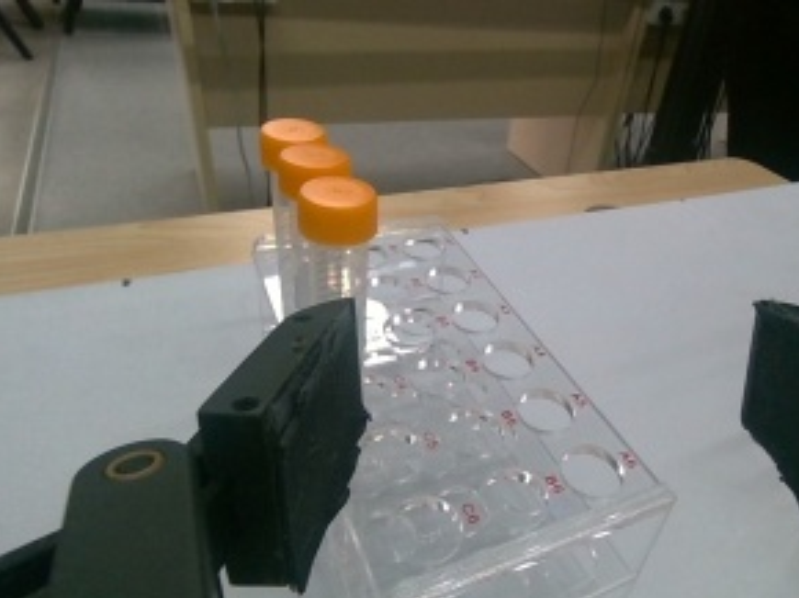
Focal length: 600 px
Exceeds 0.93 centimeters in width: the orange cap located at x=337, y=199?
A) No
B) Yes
B
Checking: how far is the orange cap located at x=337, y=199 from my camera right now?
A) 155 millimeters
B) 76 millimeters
A
